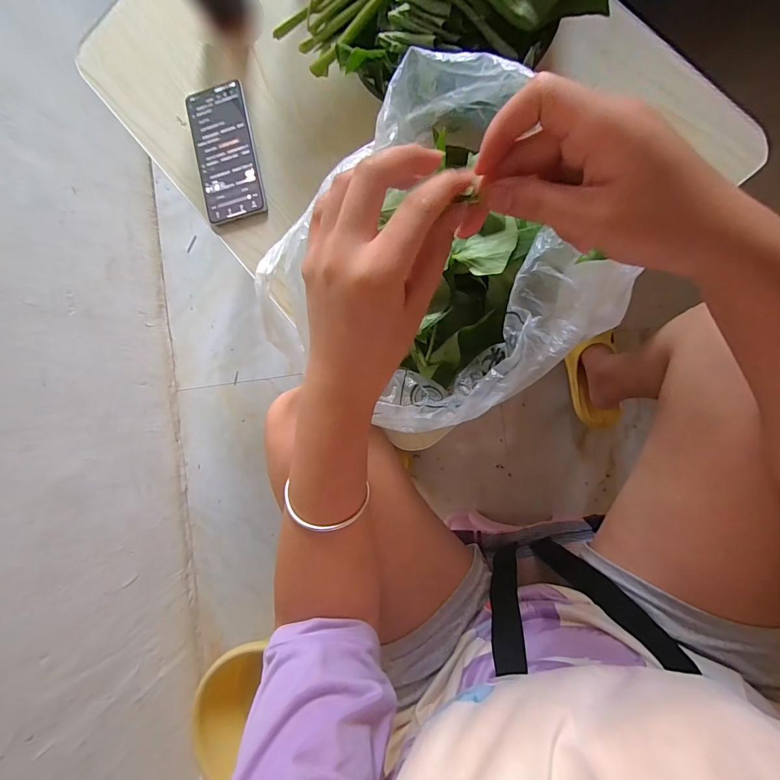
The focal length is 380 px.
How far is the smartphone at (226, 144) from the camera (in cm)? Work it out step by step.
Opposite edges: (210, 87), (238, 220)
True span parallel to the image plane ~ 16.5 cm
Apparent span = sqrt((238 - 210)**2 + (220 - 87)**2) = 136 px
Distance from the camera = focal length * true span / apparent span = 380 * 16.5 / 136 = 46.1 cm
